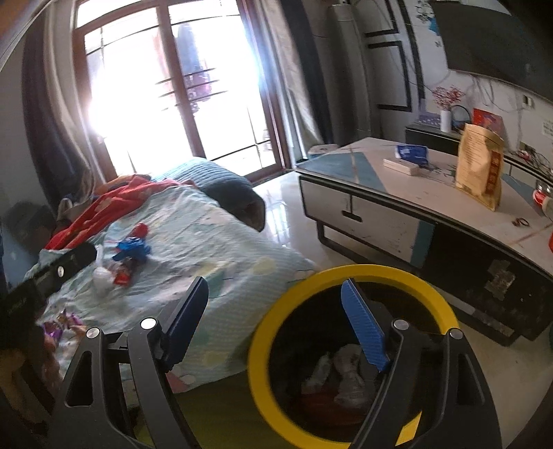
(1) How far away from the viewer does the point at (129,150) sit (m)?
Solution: 1.363 metres
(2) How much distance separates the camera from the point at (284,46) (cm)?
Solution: 134.0 centimetres
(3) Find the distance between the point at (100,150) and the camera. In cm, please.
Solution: 117.5 centimetres
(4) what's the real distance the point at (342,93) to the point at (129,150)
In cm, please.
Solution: 209.1 centimetres
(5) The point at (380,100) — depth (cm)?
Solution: 179.6 centimetres
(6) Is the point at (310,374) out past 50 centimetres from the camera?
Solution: no
